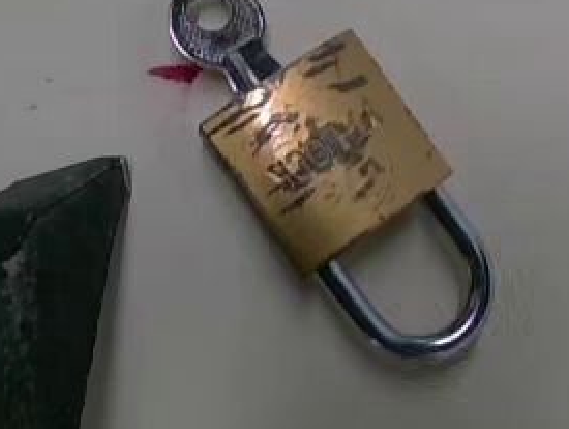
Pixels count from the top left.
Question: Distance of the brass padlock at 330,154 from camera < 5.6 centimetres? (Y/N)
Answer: N

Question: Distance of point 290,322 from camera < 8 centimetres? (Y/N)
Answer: N

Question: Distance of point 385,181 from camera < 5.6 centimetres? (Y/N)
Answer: N

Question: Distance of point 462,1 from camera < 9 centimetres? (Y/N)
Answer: N

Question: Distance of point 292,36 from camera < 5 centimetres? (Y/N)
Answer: N

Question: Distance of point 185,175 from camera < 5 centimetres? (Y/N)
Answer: N

